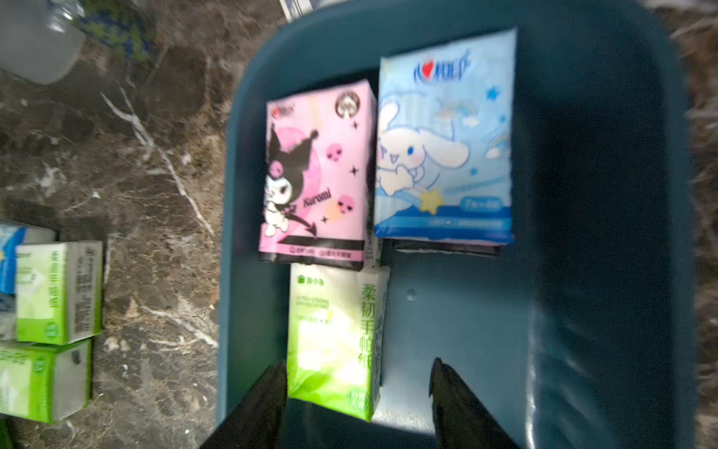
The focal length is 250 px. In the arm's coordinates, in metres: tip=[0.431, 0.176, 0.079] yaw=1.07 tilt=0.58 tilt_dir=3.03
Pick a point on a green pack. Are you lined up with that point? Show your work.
Green pack: at (334, 334)
Spot straight below the gripper: (373, 341)
Gap right in the picture: about -0.021 m
Gap up in the picture: about 0.001 m
Picture right, in the arm's axes = (cos(yaw), sin(yaw)) = (cos(1.07), sin(1.07)) = (0.480, 0.877)
Picture up, in the arm's axes = (-sin(yaw), cos(yaw)) = (-0.877, 0.480)
Move = gap right * picture right + gap up * picture up = -0.021 * (0.480, 0.877) + 0.001 * (-0.877, 0.480) = (-0.011, -0.018) m
Target = tip + move = (0.431, 0.176) + (-0.011, -0.018) = (0.420, 0.158) m
Distance to move = sqrt((-0.011)^2 + (-0.018)^2) = 0.021 m
Lined up (within 0.02 m)? 0.021 >= 0.02, so no
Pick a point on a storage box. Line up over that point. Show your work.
Storage box: at (466, 330)
Spot straight below the gripper: (373, 341)
Gap right in the picture: about 0.049 m
Gap up in the picture: about 0.000 m
Picture right, in the arm's axes = (cos(yaw), sin(yaw)) = (cos(1.07), sin(1.07)) = (0.480, 0.877)
Picture up, in the arm's axes = (-sin(yaw), cos(yaw)) = (-0.877, 0.480)
Move = gap right * picture right + gap up * picture up = 0.049 * (0.480, 0.877) + 0.000 * (-0.877, 0.480) = (0.024, 0.043) m
Target = tip + move = (0.431, 0.176) + (0.024, 0.043) = (0.455, 0.219) m
Distance to move = sqrt(0.024^2 + 0.043^2) = 0.049 m
Lined up to begin with (within 0.02 m)? 0.049 >= 0.02, so no
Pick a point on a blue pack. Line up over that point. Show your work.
Blue pack: at (442, 147)
Spot straight below the gripper: (373, 341)
Gap right in the picture: about 0.032 m
Gap up in the picture: about 0.080 m
Picture right, in the arm's axes = (cos(yaw), sin(yaw)) = (cos(1.07), sin(1.07)) = (0.480, 0.877)
Picture up, in the arm's axes = (-sin(yaw), cos(yaw)) = (-0.877, 0.480)
Move = gap right * picture right + gap up * picture up = 0.032 * (0.480, 0.877) + 0.080 * (-0.877, 0.480) = (-0.055, 0.066) m
Target = tip + move = (0.431, 0.176) + (-0.055, 0.066) = (0.376, 0.242) m
Distance to move = sqrt((-0.055)^2 + 0.066^2) = 0.086 m
Lined up to begin with (within 0.02 m)? 0.086 >= 0.02, so no
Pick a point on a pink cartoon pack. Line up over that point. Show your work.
Pink cartoon pack: at (315, 174)
Spot straight below the gripper: (373, 341)
Gap right in the picture: about -0.021 m
Gap up in the picture: about 0.073 m
Picture right, in the arm's axes = (cos(yaw), sin(yaw)) = (cos(1.07), sin(1.07)) = (0.480, 0.877)
Picture up, in the arm's axes = (-sin(yaw), cos(yaw)) = (-0.877, 0.480)
Move = gap right * picture right + gap up * picture up = -0.021 * (0.480, 0.877) + 0.073 * (-0.877, 0.480) = (-0.074, 0.017) m
Target = tip + move = (0.431, 0.176) + (-0.074, 0.017) = (0.357, 0.193) m
Distance to move = sqrt((-0.074)^2 + 0.017^2) = 0.076 m
Lined up to begin with (within 0.02 m)? 0.076 >= 0.02, so no
